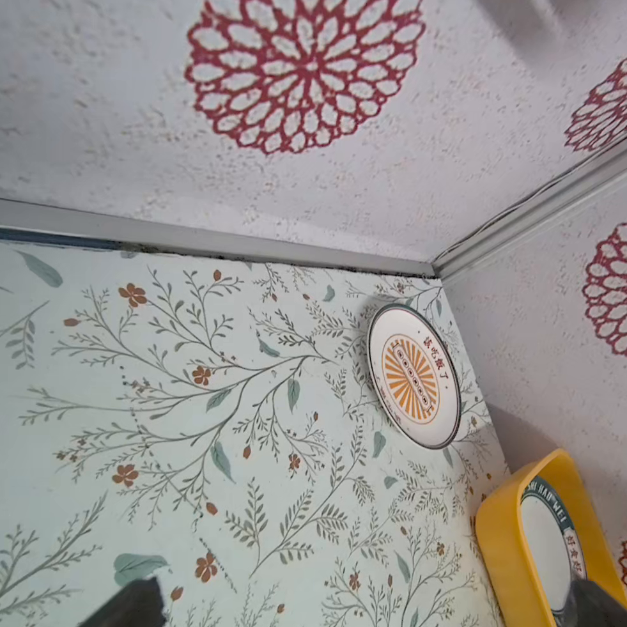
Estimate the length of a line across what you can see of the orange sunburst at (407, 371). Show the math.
True size ≈ 11.1 cm
Opposite edges: (392, 337), (430, 420)
Size in pixels = √((430 - 392)² + (420 - 337)²) = 91 px
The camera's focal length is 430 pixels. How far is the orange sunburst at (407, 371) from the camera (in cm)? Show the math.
Depth = focal length × true size / size in pixels = 430 × 11.1 / 91 = 52.5 cm
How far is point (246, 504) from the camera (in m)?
0.337
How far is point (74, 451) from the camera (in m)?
0.268
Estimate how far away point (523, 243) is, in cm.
69.1
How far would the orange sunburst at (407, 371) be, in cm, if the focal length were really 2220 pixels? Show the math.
Depth = focal length × true size / size in pixels = 2220 × 11.1 / 91 = 270.8 cm
